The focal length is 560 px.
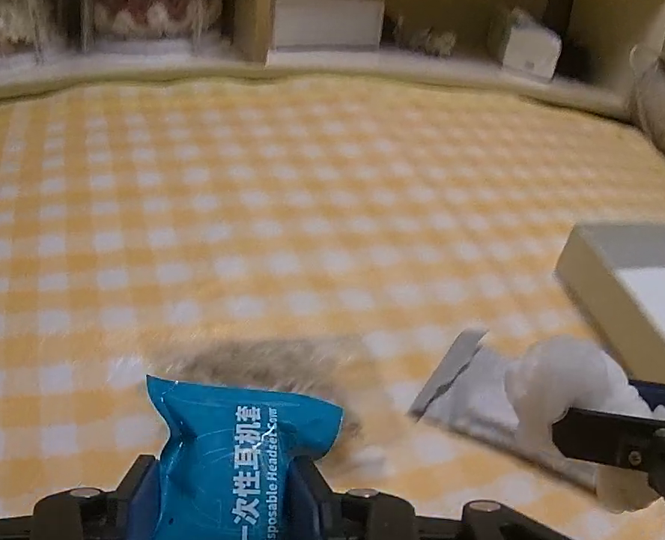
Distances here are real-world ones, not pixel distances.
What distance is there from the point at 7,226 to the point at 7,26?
35.7 centimetres

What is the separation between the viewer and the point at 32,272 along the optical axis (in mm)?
324

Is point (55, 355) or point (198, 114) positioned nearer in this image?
point (55, 355)

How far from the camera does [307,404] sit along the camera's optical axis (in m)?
0.155

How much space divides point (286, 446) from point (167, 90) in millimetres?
524

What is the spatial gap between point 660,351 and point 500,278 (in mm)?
142

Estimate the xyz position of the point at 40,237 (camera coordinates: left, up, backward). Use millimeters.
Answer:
(202, 27, -352)

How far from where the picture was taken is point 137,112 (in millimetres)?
527

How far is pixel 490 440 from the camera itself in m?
0.307

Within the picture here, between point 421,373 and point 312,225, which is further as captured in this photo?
point 312,225

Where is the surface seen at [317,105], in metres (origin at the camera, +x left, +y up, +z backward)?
(0.012, 0.180, -0.598)

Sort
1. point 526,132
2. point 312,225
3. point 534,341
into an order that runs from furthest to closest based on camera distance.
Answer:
point 526,132, point 312,225, point 534,341

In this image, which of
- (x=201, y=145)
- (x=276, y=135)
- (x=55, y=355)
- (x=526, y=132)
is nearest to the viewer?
(x=55, y=355)

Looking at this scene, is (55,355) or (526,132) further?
(526,132)

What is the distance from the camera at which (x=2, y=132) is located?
464mm

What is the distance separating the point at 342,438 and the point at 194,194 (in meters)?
0.237

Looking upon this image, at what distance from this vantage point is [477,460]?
0.976 ft

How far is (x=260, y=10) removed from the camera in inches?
23.31

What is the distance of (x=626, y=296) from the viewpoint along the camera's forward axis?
0.377 meters

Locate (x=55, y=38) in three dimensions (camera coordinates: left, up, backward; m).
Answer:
(0.331, 0.306, -0.602)

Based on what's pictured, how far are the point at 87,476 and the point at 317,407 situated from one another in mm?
146

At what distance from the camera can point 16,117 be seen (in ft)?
1.614

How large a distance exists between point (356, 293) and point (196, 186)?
161 millimetres
